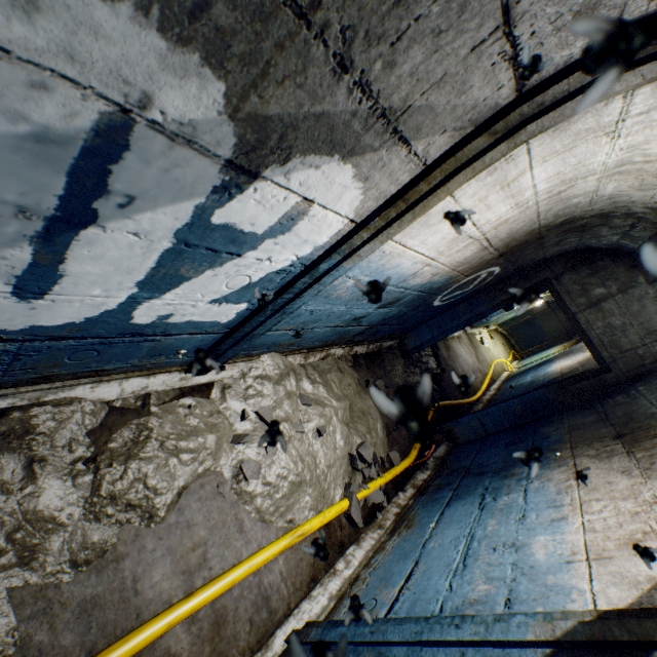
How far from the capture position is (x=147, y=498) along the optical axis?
5.56ft

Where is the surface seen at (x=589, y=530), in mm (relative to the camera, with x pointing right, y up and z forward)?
(1318, -1018, 1657)

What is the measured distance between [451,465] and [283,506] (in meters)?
2.30

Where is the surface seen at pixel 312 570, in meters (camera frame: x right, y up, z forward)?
(-0.11, -1.65, 2.25)

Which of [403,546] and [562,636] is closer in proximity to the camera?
[562,636]

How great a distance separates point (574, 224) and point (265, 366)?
2819 millimetres

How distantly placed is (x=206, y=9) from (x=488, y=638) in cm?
199

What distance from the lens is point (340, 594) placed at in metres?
2.12

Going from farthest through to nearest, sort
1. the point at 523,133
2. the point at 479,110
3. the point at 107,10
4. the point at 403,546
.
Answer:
the point at 403,546
the point at 523,133
the point at 479,110
the point at 107,10

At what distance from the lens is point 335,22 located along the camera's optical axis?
644mm

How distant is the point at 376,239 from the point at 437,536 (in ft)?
6.90

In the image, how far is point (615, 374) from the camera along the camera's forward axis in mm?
3652

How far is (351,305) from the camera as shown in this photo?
2.43 meters

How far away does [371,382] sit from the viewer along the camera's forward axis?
161 inches

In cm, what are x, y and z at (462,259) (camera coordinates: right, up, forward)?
(104, 54, 255)

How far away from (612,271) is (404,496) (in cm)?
334

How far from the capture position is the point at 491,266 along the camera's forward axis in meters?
3.21

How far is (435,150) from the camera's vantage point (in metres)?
1.15

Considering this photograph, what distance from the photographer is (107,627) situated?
4.61ft

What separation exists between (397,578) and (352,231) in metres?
2.06

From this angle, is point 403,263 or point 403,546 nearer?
point 403,263

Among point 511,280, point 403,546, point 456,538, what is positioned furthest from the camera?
point 511,280

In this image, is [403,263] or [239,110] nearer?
[239,110]
